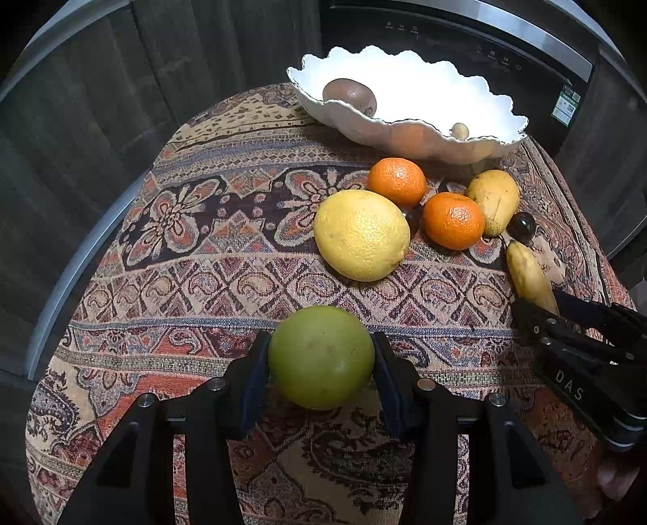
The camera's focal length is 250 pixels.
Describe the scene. A round table covered with a patterned paisley cloth holds several loose fruits in green, yellow, orange and dark colours. A white scalloped bowl with a couple of items in it sits at the far side. Black gripper parts reach in from the bottom and right, with dark cabinets and an appliance behind.
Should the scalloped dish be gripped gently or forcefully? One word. Gently
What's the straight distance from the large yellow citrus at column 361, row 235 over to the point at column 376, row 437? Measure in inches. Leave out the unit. 4.5
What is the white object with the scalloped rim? A bowl
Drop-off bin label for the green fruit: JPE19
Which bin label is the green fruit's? JPE19
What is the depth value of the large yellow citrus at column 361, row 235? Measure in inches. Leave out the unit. 5.1
